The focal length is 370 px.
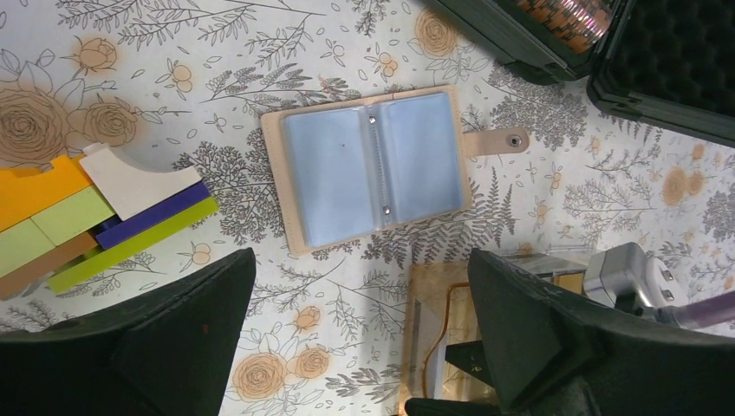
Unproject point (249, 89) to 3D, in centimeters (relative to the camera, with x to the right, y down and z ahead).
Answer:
(-8.1, -8.2, 24.9)

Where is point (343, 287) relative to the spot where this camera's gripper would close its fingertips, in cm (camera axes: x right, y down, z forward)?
(-1.8, 4.2, 15.0)

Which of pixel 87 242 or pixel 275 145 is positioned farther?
pixel 275 145

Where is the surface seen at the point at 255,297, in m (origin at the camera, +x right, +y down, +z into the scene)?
(-0.084, 0.063, 0.274)

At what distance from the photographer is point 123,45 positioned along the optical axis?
219 mm

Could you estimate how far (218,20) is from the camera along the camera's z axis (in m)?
0.236

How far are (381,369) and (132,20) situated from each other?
313 millimetres

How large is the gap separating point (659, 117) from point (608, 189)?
11.8cm

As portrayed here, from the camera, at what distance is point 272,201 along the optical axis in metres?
0.268

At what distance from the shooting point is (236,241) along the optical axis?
26.2cm

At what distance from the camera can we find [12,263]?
191 millimetres

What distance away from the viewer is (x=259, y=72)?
25.0 cm

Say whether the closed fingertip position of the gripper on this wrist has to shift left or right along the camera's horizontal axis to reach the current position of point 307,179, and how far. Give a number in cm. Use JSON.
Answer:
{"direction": "left", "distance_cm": 4.1}

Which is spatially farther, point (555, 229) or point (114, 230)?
point (555, 229)

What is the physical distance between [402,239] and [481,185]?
90 mm

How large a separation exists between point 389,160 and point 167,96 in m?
0.155

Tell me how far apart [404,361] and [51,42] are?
33.3 centimetres

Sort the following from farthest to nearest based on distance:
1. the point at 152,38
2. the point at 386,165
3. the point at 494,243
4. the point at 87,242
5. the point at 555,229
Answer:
1. the point at 555,229
2. the point at 494,243
3. the point at 386,165
4. the point at 152,38
5. the point at 87,242

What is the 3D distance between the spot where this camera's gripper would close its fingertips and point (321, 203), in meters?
0.125

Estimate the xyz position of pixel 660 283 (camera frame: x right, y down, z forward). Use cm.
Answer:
(13.6, 3.3, 17.2)

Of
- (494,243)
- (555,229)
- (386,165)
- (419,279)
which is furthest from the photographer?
(555,229)

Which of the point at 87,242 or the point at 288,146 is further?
the point at 288,146

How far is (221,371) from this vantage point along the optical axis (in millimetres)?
115

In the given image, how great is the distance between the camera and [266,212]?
0.875ft

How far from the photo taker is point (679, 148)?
0.438m

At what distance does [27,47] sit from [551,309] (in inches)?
11.13

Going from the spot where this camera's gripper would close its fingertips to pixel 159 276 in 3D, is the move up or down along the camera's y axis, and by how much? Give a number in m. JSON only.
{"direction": "down", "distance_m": 0.025}
